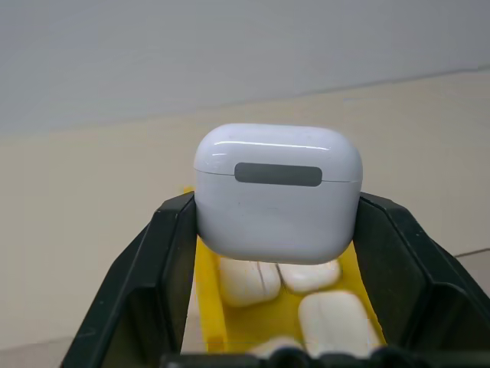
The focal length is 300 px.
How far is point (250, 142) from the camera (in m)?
0.08
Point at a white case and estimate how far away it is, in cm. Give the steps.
Pixel: (278, 187)
Opposite edges: (196, 189), (358, 197)
Apparent size = sqrt((358 - 196)^2 + (197 - 189)^2) = 162 px
True size ≈ 4.7 cm
Depth = focal length * true size / apparent size = 300 * 4.7 / 162 = 8.7 cm
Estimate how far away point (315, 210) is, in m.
0.09
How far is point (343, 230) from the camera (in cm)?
8.7
